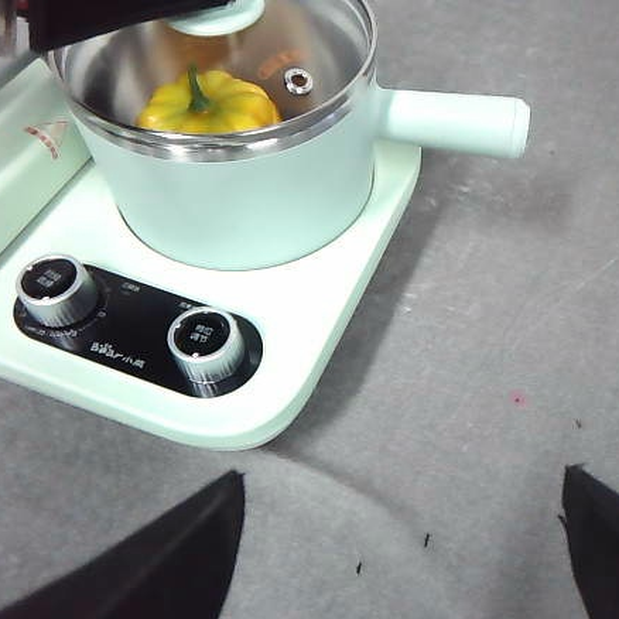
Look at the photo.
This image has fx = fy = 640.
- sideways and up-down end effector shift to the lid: left: 5.1 cm / up: 9.2 cm
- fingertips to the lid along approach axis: 27.9 cm
